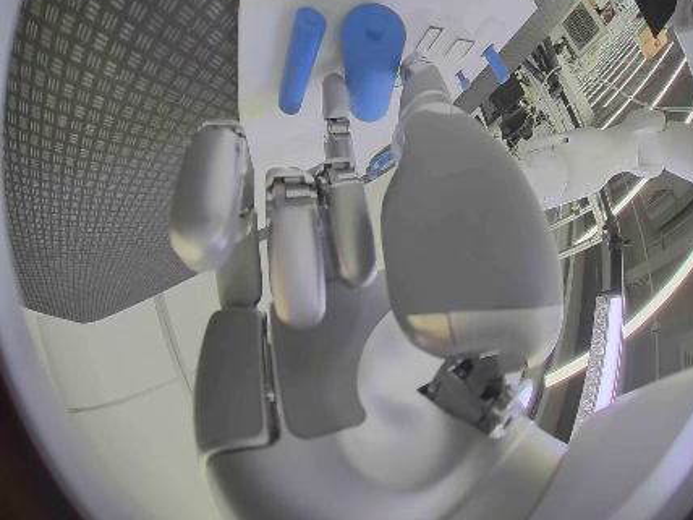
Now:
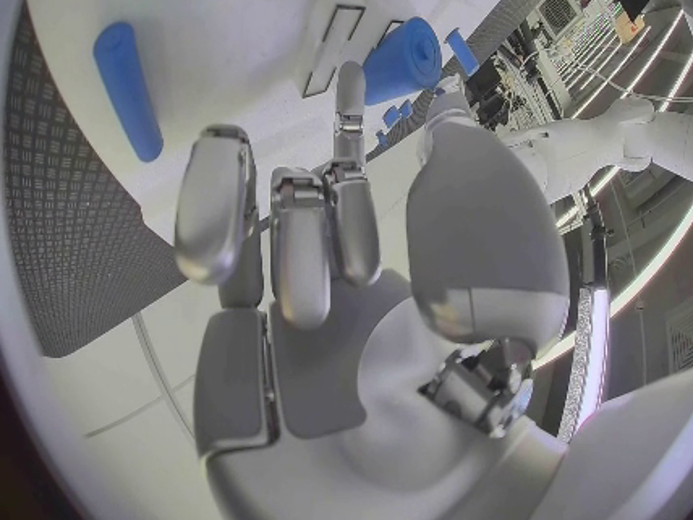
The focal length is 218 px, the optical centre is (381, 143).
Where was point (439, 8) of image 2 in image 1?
[481, 29]
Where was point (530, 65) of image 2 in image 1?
[552, 79]
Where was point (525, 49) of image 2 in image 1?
[548, 64]
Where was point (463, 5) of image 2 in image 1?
[498, 26]
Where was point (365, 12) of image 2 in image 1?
[442, 31]
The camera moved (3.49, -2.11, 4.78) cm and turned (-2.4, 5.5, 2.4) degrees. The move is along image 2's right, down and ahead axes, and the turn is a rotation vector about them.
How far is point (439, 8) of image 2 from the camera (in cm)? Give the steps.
Match in image 1: (481, 29)
Lens distortion: too large to triangulate
Depth ≈ 17.0 cm
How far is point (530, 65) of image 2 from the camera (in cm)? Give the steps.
Match in image 1: (552, 79)
Lens distortion: too large to triangulate
Depth ≈ 62.5 cm
